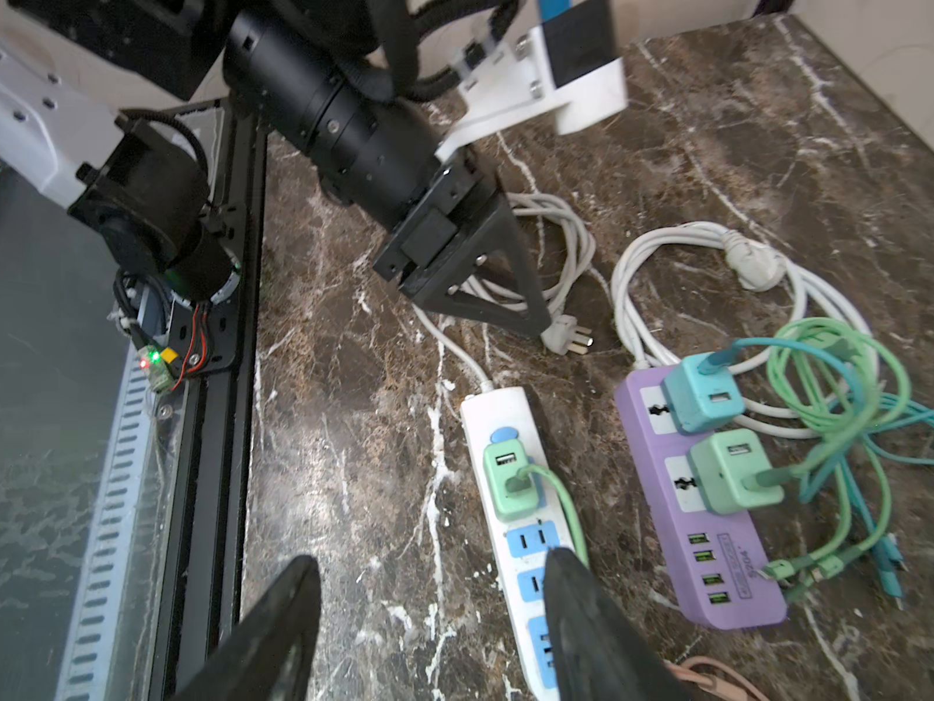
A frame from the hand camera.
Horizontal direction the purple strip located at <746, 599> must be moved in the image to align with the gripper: left.
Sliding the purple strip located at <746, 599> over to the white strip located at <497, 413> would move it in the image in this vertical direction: up.
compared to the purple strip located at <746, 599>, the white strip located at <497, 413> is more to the left in this shot.
